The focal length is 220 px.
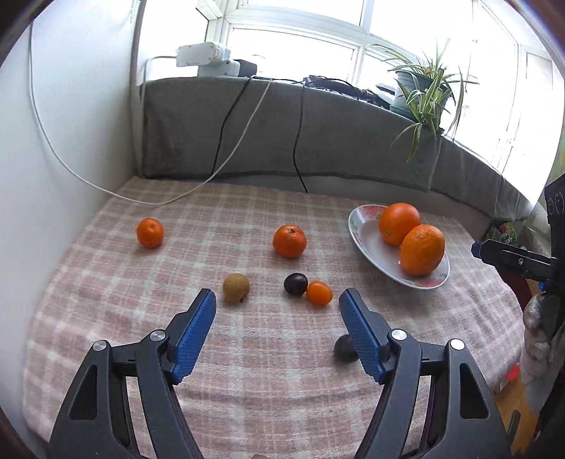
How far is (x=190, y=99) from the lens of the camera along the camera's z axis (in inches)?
12.33

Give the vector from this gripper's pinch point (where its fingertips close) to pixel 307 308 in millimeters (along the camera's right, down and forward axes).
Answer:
(29, 41, 84)

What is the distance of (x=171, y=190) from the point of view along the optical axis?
0.344 m

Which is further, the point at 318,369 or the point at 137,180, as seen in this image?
the point at 137,180

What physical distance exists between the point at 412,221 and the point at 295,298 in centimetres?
20.8

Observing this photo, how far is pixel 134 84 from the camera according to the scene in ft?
0.891

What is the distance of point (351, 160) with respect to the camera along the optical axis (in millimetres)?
411

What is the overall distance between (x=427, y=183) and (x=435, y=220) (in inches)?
3.78

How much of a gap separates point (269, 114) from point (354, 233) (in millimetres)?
252

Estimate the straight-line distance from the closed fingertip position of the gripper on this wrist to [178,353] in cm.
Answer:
7.6

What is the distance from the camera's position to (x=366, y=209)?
33.4cm

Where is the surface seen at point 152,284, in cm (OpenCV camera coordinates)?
(-13.5, 5.3, 20.1)

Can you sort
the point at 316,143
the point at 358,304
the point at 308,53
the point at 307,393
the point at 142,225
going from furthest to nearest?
the point at 308,53 → the point at 316,143 → the point at 142,225 → the point at 307,393 → the point at 358,304

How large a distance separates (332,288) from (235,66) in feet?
1.344

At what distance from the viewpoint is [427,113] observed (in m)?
0.231

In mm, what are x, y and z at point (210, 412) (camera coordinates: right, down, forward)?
(-53, 136, 119)

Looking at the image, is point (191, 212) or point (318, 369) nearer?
point (318, 369)

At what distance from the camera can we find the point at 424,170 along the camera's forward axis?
0.396 meters

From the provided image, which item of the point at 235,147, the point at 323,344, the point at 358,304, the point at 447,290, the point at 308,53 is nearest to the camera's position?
the point at 358,304

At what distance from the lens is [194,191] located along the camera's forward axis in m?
0.353

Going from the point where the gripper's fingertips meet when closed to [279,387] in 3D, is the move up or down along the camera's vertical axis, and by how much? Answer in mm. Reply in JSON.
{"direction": "down", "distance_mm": 90}

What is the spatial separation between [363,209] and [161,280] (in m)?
0.304

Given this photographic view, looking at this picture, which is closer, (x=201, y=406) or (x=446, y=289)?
(x=201, y=406)

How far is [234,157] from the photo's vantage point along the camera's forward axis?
392mm

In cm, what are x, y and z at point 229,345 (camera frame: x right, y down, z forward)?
(-4.4, 9.7, 17.1)

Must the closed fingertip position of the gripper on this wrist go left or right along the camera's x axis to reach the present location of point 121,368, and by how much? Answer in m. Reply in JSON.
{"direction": "left", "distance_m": 0.057}

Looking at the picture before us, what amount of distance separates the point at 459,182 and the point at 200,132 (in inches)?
25.88
